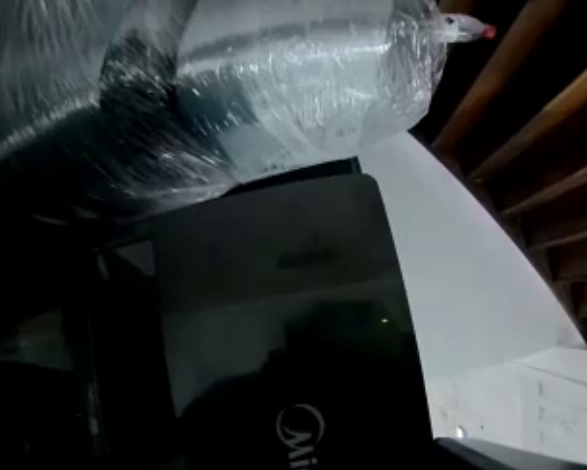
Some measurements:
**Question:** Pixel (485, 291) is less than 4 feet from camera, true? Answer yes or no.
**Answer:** no

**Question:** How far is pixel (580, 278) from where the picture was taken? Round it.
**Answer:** 4 feet

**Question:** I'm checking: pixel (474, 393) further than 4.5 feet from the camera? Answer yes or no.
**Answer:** yes

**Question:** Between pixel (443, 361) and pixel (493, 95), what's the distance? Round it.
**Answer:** 5 feet

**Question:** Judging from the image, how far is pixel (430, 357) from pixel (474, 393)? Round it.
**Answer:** 7 feet

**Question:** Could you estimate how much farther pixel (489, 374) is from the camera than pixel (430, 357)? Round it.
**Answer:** 3 feet

